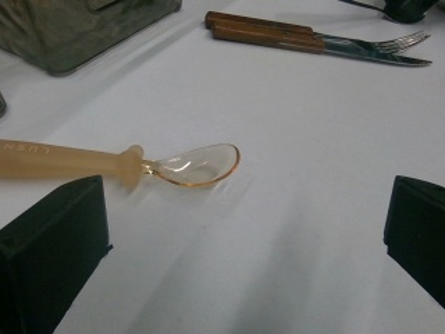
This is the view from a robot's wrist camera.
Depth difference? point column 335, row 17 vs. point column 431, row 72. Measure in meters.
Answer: around 0.052 m
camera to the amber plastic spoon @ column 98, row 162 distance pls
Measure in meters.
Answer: around 0.146 m
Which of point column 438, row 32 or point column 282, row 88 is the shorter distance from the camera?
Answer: point column 282, row 88
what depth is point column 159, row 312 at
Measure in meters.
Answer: around 0.116 m
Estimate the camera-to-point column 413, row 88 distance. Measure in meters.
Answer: around 0.245 m
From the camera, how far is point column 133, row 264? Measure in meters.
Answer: around 0.126 m
